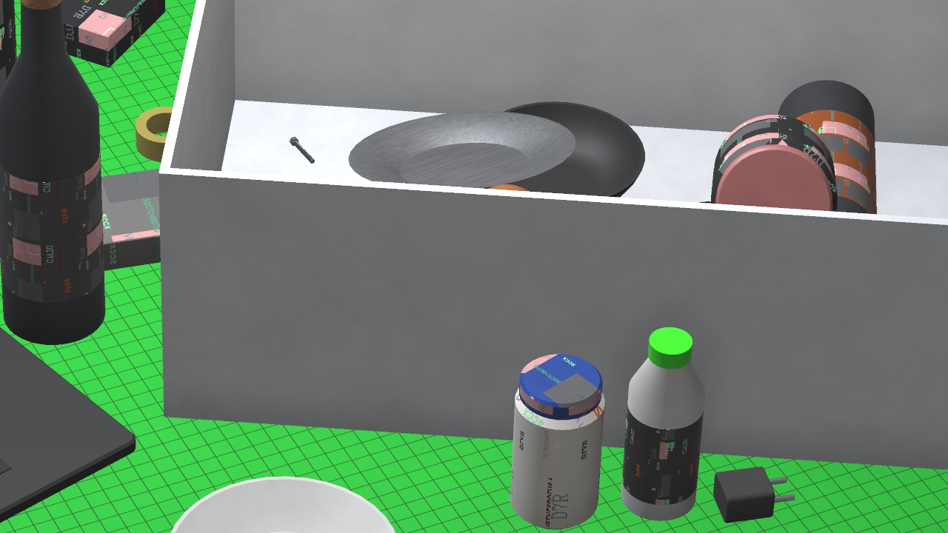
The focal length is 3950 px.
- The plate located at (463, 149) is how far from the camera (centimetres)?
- 302 centimeters.
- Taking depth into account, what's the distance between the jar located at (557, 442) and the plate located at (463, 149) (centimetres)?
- Close to 37 centimeters.
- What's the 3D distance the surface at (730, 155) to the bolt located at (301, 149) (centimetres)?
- ~44 centimeters
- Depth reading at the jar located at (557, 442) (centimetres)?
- That's 272 centimeters.
